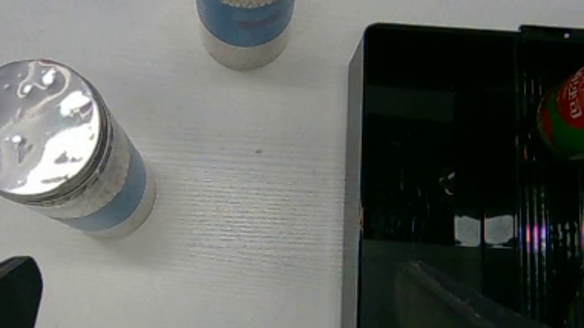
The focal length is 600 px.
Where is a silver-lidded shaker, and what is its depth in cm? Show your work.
Location: (42, 140)
Endpoints: (13, 200), (105, 108)
Span in the image = √((105 - 13)² + (200 - 108)²) = 130 px
Real span ≈ 5.1 cm
Depth = focal length · real span / span in the image = 600 · 5.1 / 130 = 23.5 cm
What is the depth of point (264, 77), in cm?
39.3
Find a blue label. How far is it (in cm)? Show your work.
Location: (236, 25)
Endpoints: (198, 11), (289, 17)
Span in the image = √((289 - 198)² + (17 - 11)²) = 91 px
Real span ≈ 5.2 cm
Depth = focal length · real span / span in the image = 600 · 5.2 / 91 = 34.3 cm
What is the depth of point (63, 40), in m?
0.398
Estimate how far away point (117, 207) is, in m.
0.304
